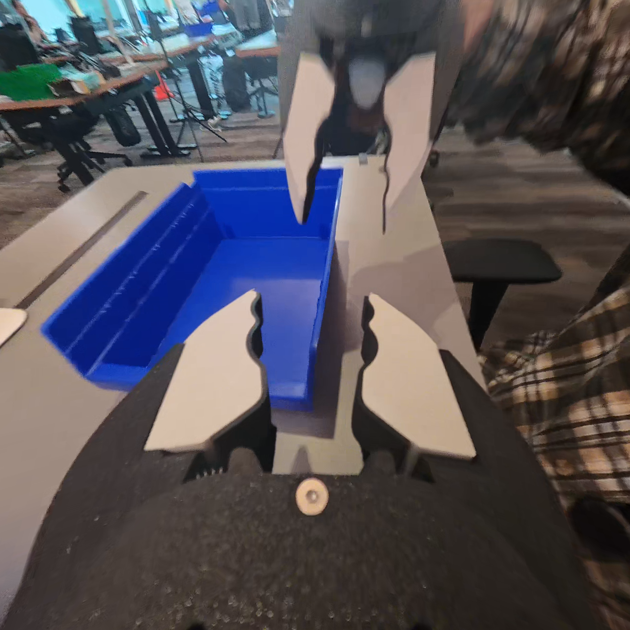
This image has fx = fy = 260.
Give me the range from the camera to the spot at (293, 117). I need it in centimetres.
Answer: 17 centimetres.
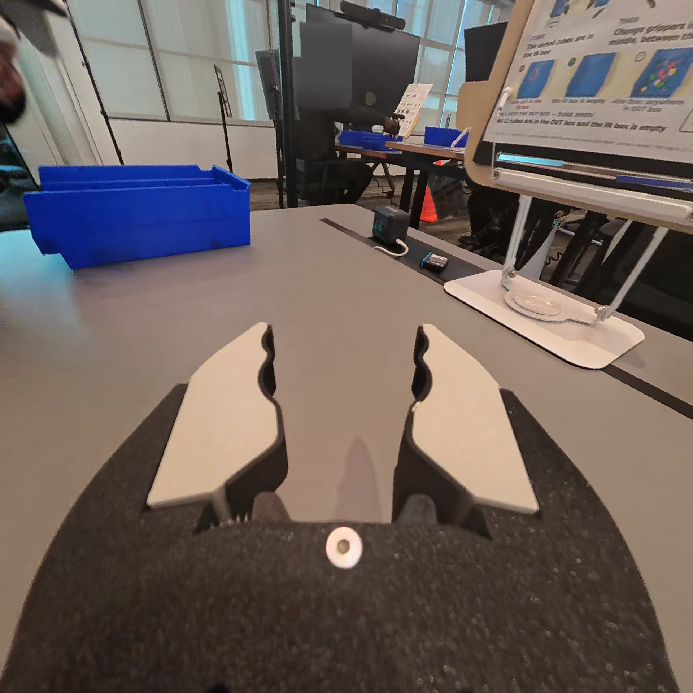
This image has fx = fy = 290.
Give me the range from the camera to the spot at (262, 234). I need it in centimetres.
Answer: 59 centimetres.
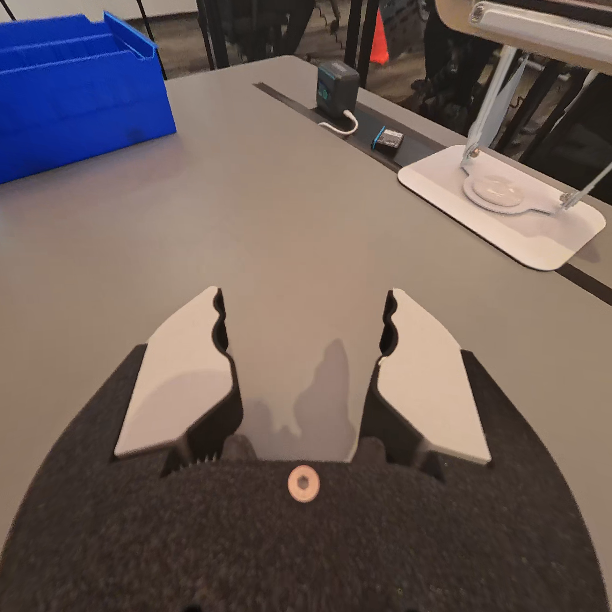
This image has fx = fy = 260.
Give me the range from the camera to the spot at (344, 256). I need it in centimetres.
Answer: 28 centimetres.
